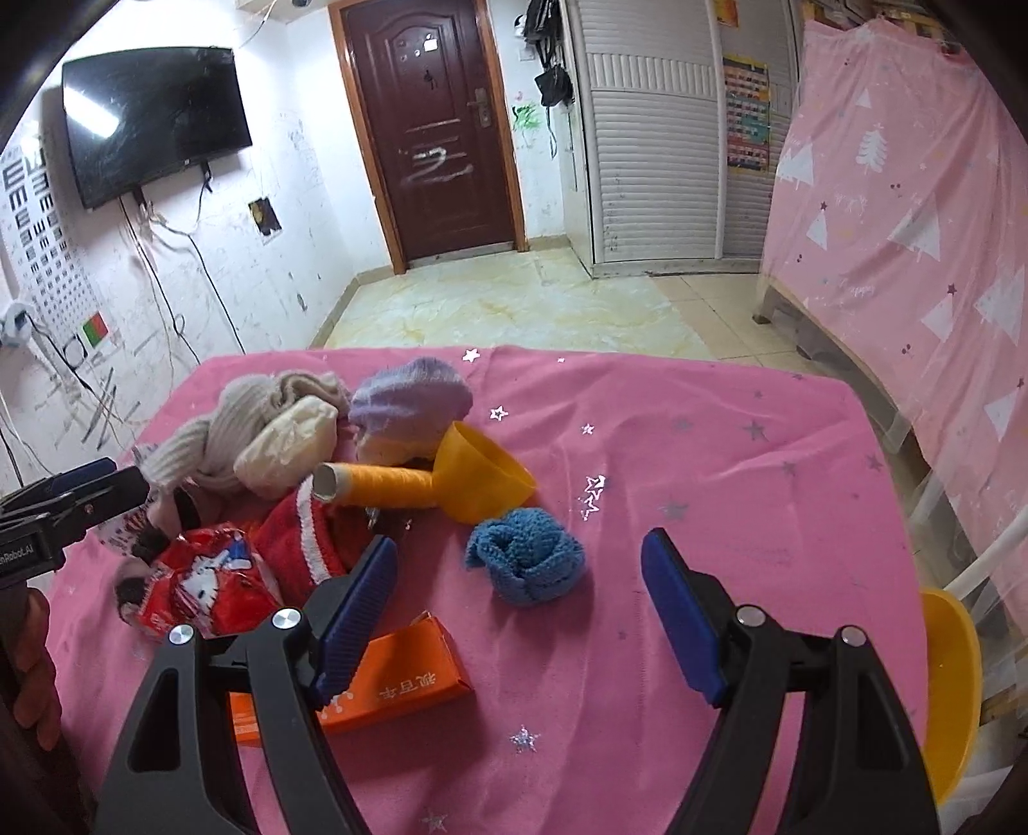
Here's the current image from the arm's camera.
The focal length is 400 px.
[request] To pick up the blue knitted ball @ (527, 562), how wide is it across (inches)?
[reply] For the blue knitted ball @ (527, 562), the width is 1.4 inches.
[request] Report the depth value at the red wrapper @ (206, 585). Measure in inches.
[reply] The red wrapper @ (206, 585) has a depth from the camera of 3.8 inches.
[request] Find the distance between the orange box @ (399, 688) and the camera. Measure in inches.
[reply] From the lens, the orange box @ (399, 688) is about 3.7 inches away.
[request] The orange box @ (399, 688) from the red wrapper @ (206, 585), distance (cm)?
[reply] As the crow flies, the orange box @ (399, 688) to the red wrapper @ (206, 585) is 7.5 centimeters.
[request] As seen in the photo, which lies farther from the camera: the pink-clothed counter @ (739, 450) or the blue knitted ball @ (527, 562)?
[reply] When the pink-clothed counter @ (739, 450) and the blue knitted ball @ (527, 562) are compared by camera distance, the farther is the pink-clothed counter.
